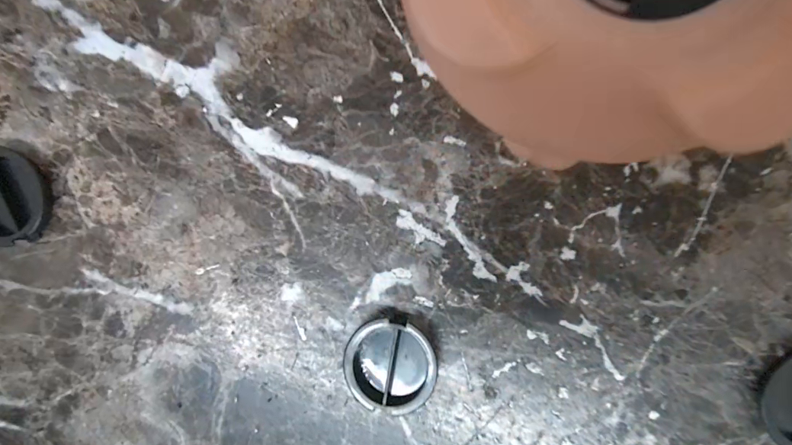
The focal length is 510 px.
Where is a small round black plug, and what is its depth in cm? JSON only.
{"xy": [389, 366], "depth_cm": 19.7}
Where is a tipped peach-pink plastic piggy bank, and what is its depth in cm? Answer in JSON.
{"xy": [616, 58], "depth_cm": 9.2}
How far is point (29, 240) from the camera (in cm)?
20.1
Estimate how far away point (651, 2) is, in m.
0.091
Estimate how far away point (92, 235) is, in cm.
20.2
